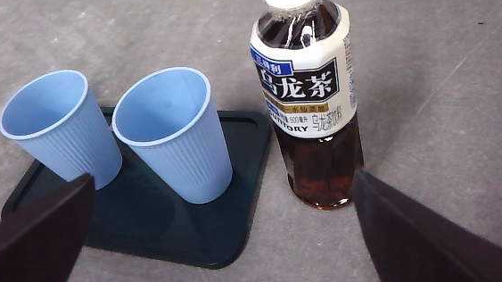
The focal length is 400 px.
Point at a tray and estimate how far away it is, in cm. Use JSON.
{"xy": [140, 218], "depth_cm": 37.2}
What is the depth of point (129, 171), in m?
0.416
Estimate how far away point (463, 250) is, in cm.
7.7
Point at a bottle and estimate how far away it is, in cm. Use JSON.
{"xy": [300, 51], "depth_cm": 22.1}
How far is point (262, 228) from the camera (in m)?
0.337
